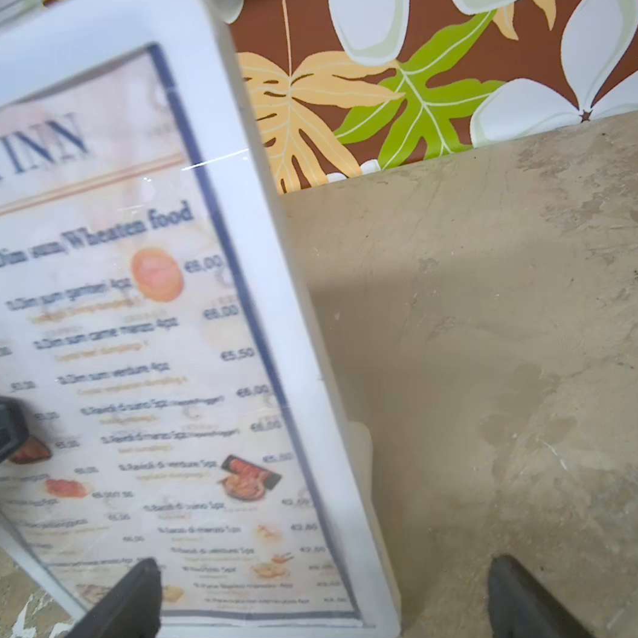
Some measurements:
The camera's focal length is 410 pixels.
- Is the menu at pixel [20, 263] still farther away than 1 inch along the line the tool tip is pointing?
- yep
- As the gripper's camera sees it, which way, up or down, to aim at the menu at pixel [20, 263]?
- up
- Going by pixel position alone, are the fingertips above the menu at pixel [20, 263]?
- nope
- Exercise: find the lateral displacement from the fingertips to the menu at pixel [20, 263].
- left by 3.3 inches
